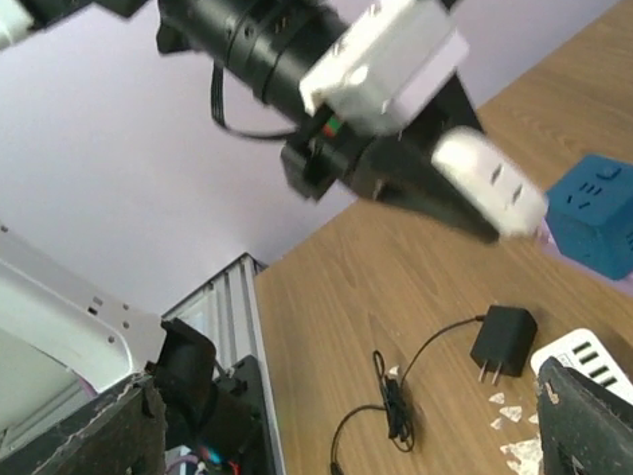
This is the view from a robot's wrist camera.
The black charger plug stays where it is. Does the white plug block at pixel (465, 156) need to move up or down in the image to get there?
down
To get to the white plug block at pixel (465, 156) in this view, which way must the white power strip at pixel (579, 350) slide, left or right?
left
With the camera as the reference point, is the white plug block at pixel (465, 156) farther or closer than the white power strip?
closer
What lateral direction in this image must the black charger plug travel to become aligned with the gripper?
left
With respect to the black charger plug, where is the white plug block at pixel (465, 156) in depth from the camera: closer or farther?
closer
